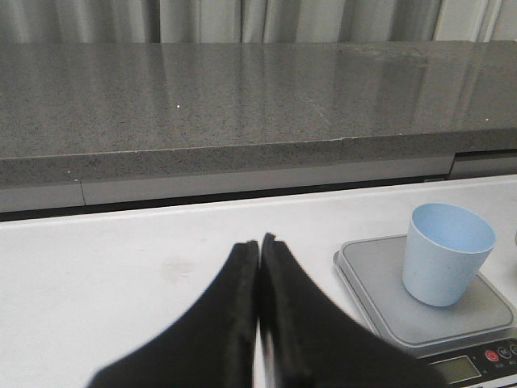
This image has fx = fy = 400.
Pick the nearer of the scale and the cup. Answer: The cup.
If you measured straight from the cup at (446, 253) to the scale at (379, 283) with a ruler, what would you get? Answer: Approximately 93 mm.
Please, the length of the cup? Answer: Approximately 100 mm.
